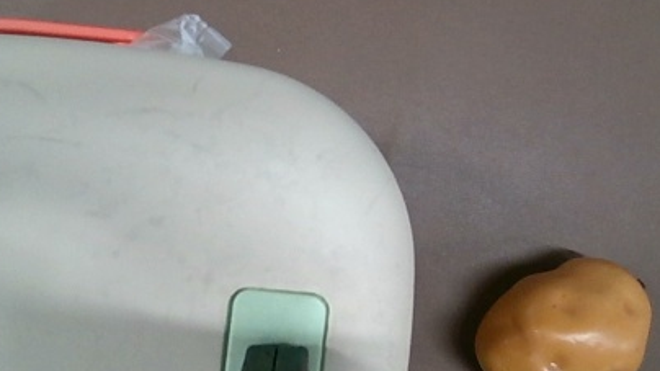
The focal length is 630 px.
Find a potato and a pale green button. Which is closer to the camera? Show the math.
Potato: at (564, 332), depth ~ 29.9 cm
Pale green button: at (278, 316), depth ~ 15.9 cm
Compare the depths: 15.9 < 29.9
Closer to the camera: pale green button
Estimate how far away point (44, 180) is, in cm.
15.7
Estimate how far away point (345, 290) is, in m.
0.161
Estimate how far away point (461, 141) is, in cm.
35.1
